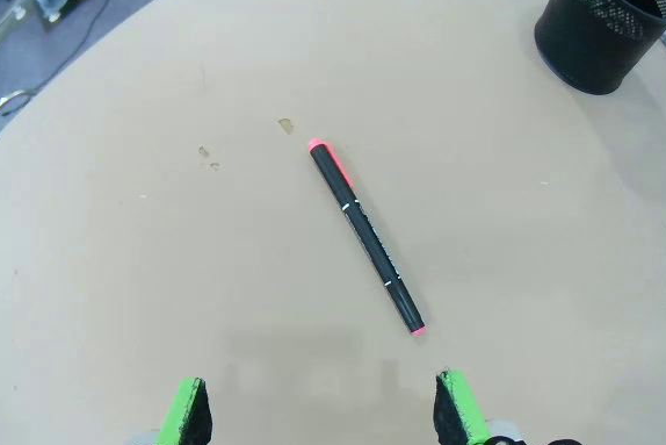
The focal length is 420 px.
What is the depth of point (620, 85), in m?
0.225
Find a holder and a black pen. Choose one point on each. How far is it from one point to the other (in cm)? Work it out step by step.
Holder: at (609, 31), depth ~ 17.0 cm
Black pen: at (368, 236), depth ~ 24.4 cm
Gap across the image ~ 18.4 cm
Depth gap = 24.4 - 17.0 = 7.4 cm
Distance = sqrt(gap across the image**2 + depth gap**2) = sqrt(18.4**2 + 7.4**2) = 19.8 cm
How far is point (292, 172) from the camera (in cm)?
26.2
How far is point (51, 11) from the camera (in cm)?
135.8
